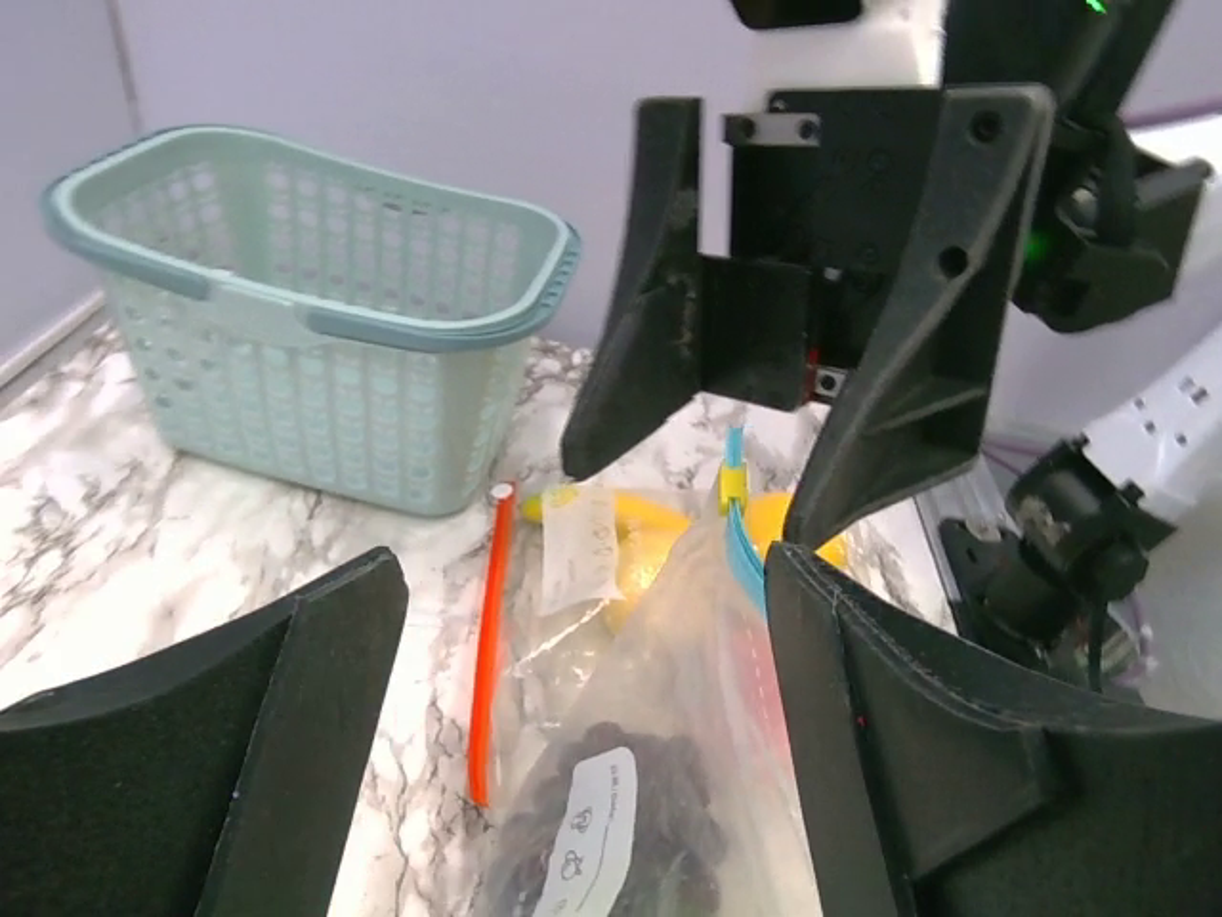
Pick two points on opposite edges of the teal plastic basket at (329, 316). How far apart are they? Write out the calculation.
Physical span ~ 23.4 cm
Edge pixels: (246, 468), (329, 158)
Span in the image = sqrt((329 - 246)**2 + (468 - 158)**2) = 321 px
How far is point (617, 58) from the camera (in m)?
0.609
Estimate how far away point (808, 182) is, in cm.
22.9
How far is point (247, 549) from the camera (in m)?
0.475
